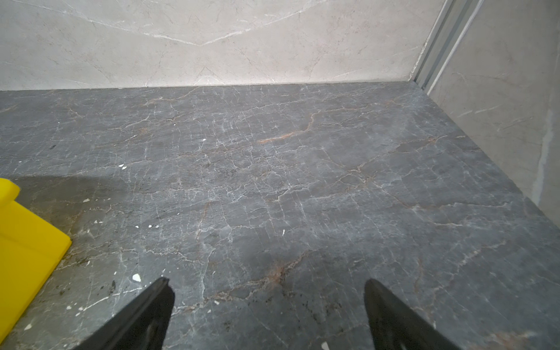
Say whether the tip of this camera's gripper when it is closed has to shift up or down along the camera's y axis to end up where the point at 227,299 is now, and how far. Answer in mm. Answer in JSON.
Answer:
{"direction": "down", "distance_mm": 44}

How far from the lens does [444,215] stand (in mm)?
204

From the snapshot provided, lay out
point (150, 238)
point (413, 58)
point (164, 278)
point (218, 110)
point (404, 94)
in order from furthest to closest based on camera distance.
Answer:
point (413, 58), point (404, 94), point (218, 110), point (150, 238), point (164, 278)

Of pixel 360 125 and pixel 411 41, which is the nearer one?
pixel 360 125

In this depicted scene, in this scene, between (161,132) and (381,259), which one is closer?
(381,259)

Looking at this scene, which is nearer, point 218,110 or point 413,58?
point 218,110

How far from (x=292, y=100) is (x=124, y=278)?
32.3 centimetres

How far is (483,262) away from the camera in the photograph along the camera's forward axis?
0.173 meters

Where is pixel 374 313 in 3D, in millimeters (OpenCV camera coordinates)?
(45, 57, 86)

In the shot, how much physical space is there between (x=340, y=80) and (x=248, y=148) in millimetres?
276

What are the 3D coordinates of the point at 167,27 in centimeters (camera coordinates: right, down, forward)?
(-19.7, -25.6, 36.4)

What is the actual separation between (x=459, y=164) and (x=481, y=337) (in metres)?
0.183

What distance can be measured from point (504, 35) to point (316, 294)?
0.428m

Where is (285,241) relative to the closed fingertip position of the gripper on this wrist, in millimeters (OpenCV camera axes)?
(11, 9, 93)

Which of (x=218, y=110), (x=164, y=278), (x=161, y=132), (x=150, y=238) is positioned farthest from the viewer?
(x=218, y=110)

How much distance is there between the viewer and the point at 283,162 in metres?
0.256

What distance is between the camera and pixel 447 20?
340 millimetres

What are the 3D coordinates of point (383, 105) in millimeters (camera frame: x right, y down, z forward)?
(192, -113, 340)

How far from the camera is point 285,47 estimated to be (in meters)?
0.384

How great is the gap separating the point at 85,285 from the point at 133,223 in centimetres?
5.7

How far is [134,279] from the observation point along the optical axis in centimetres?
17.0

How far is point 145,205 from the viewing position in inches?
8.62

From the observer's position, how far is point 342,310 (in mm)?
153

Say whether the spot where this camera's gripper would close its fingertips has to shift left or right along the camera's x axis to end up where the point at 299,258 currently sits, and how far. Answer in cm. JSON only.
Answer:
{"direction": "right", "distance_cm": 2.3}

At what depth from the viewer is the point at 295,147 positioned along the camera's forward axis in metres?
0.273

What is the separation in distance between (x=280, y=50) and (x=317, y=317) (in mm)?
407

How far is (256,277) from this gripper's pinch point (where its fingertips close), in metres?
0.082
